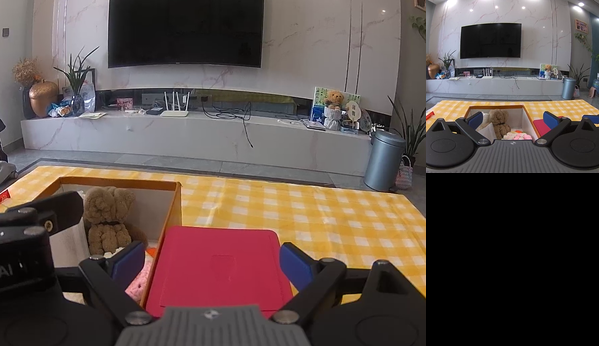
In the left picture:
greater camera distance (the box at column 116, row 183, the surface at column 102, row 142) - the surface at column 102, row 142
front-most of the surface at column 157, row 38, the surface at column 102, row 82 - the surface at column 157, row 38
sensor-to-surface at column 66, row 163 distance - 1.7m
